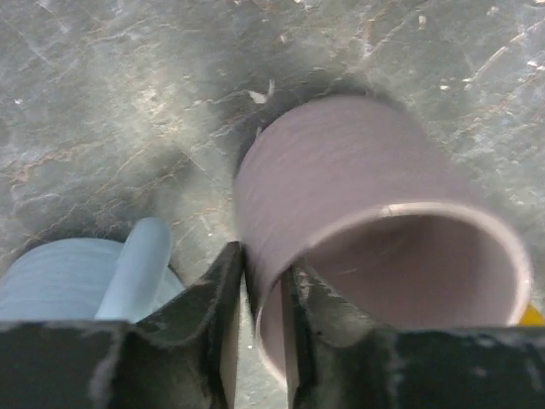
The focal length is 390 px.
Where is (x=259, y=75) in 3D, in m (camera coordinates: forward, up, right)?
(0.165, 0.055, -0.006)

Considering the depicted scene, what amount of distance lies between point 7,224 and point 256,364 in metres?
0.175

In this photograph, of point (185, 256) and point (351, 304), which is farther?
point (185, 256)

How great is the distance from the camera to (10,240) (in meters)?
0.196

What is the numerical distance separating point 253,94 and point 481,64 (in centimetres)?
10.3

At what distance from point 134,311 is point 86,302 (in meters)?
0.042

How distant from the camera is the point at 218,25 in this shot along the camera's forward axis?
0.502 ft

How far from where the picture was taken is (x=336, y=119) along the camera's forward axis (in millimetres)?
146

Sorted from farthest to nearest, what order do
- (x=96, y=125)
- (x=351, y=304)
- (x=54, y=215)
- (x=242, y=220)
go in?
(x=54, y=215) > (x=96, y=125) > (x=242, y=220) > (x=351, y=304)

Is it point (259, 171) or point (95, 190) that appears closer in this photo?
point (259, 171)

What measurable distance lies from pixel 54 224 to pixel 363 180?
0.160 metres

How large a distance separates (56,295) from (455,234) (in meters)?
0.168

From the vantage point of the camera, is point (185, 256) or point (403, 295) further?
point (185, 256)

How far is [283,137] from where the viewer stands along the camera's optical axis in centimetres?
15.4

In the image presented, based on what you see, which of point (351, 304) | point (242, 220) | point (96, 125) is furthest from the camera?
point (96, 125)

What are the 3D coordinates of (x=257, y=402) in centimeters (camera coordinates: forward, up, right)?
(29.0, -14.9, -1.2)

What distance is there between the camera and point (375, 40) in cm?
16.2

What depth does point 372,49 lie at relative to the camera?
0.538 ft

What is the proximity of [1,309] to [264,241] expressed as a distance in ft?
0.409

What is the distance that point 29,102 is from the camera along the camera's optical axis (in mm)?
161

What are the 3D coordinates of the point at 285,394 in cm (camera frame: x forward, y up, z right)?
(28.8, -14.1, 1.0)

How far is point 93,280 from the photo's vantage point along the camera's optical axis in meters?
0.173

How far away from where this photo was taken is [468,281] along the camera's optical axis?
0.149 meters
